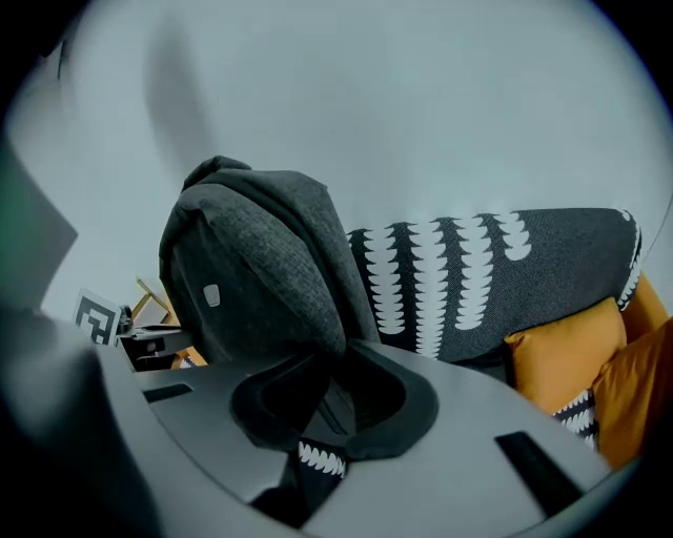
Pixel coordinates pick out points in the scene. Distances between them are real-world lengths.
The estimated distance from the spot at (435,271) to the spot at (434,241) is 0.042 meters.
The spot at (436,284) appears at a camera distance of 0.207 meters.
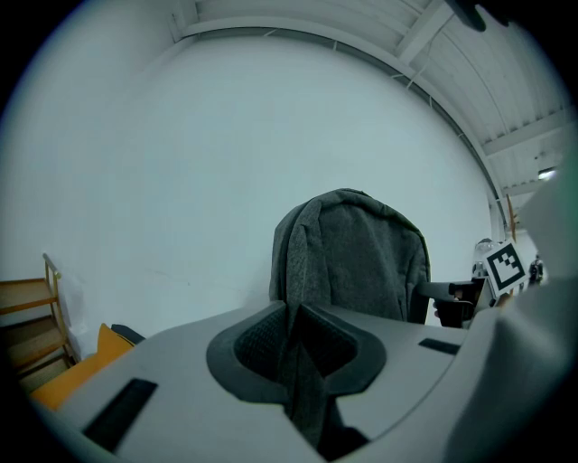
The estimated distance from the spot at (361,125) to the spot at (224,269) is 0.786 meters.
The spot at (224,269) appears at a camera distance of 0.354 meters.
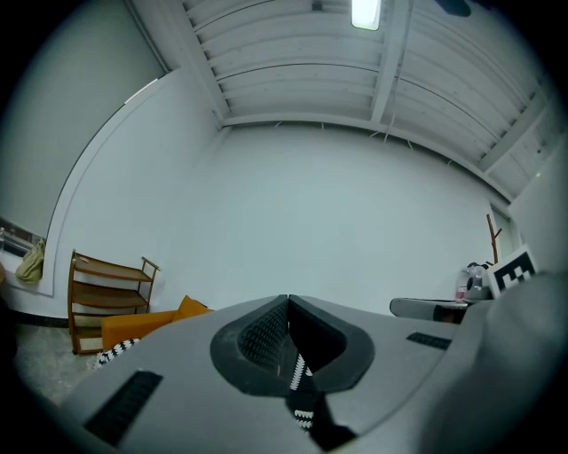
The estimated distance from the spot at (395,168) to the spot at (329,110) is 0.998 meters.
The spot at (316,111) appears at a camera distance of 1.302 meters.
